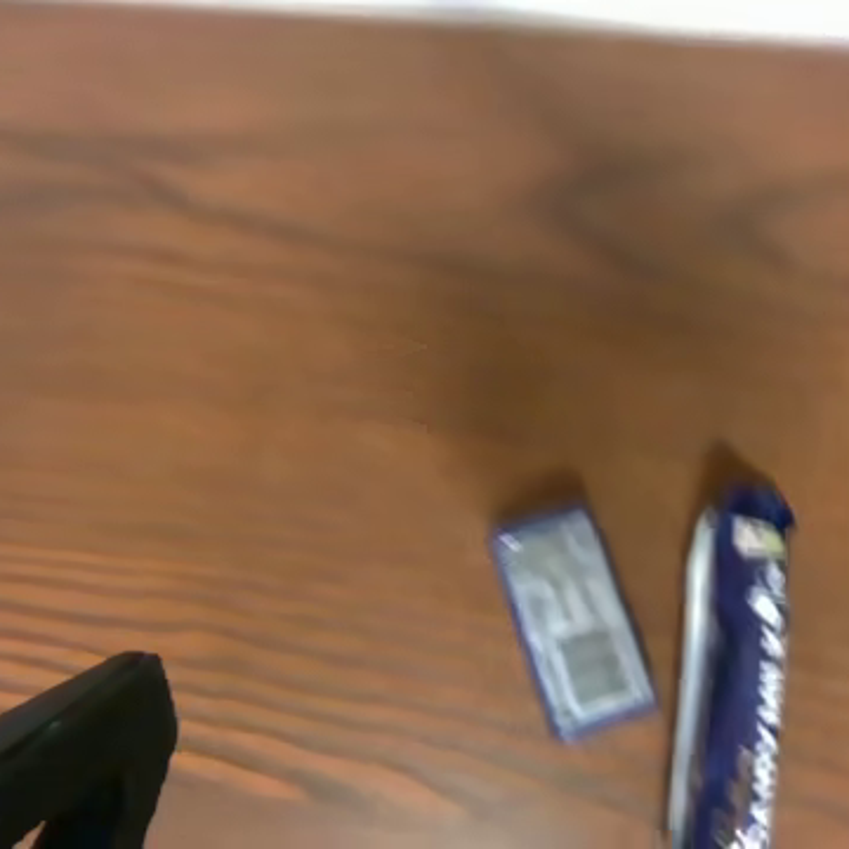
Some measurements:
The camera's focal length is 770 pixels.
Query: Camera distance of the blue rectangular packet located at x=727, y=727? Round it. Tell me briefly.
Result: The camera is 26 cm from the blue rectangular packet located at x=727, y=727.
Query: Say whether the blue rectangular packet located at x=727, y=727 is left of the gripper. Reply YES or NO.
Result: NO.
